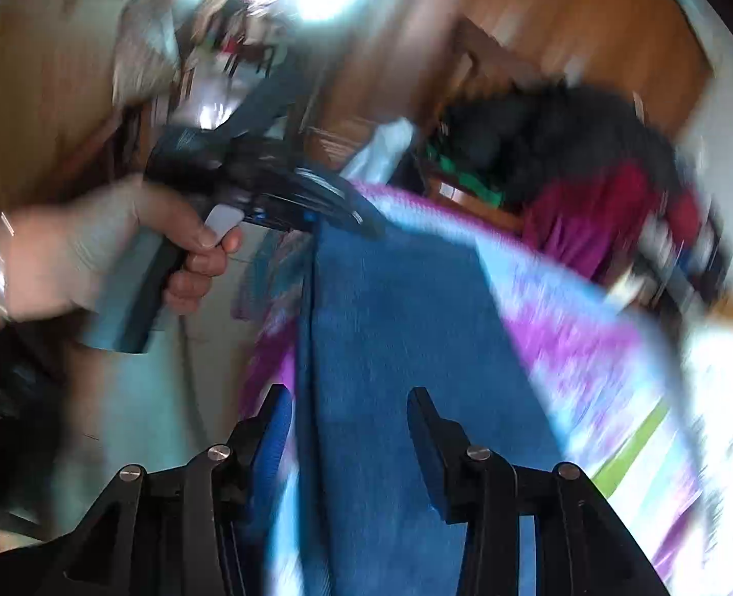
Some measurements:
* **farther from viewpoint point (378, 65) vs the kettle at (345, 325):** No kettle in view
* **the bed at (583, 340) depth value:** 396 mm
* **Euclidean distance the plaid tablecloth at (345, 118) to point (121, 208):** Plaid tablecloth not found
